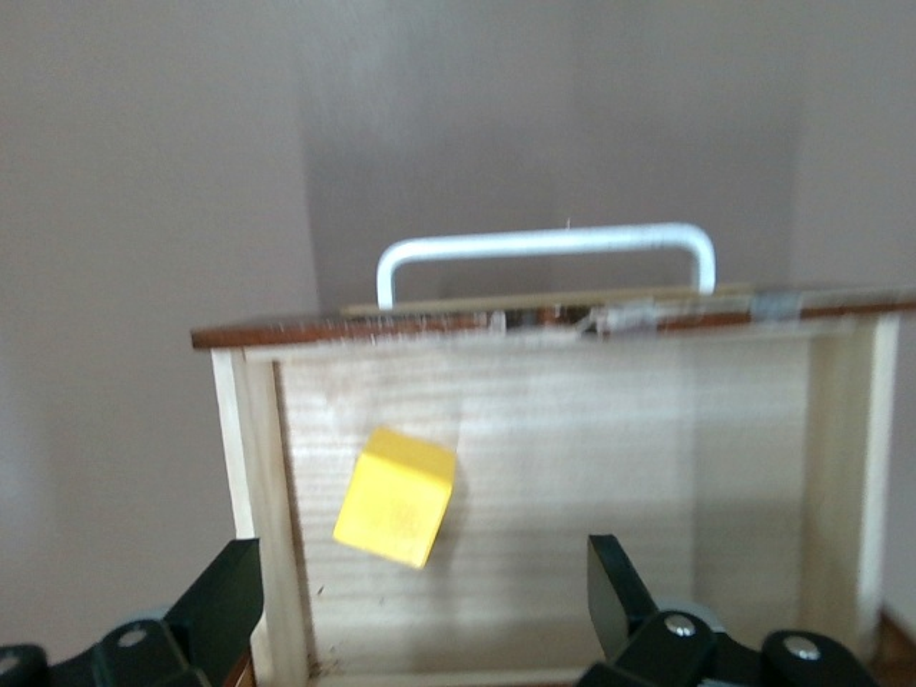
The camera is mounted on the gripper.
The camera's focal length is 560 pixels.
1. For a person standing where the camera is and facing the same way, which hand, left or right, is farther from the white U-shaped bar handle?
left
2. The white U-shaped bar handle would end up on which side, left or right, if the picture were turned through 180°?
left
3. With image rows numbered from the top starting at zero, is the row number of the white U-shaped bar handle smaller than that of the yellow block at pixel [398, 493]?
yes
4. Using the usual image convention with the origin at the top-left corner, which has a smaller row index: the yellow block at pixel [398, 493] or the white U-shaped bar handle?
the white U-shaped bar handle
